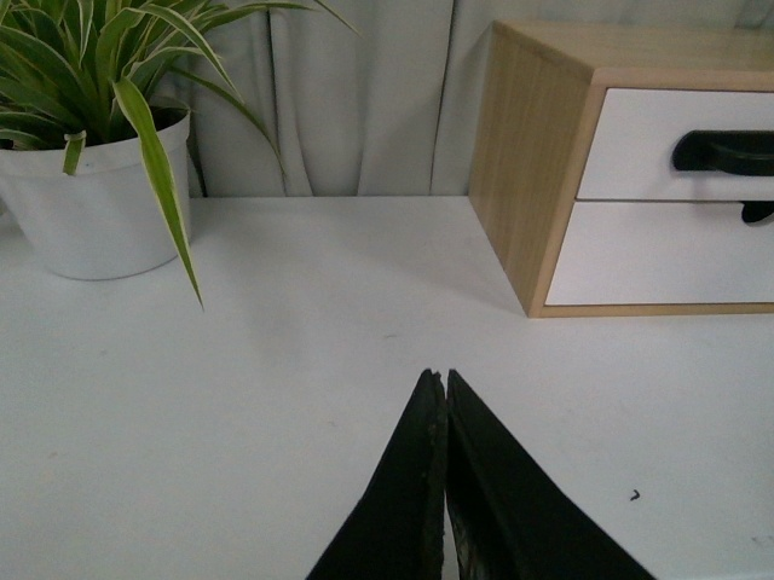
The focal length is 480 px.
Measured left/right from the fingertips, the white-potted striped plant sits two hundred twenty-nine millimetres left.
The forward distance from the fingertips along the gripper's axis to the white-potted striped plant is three hundred eight millimetres.
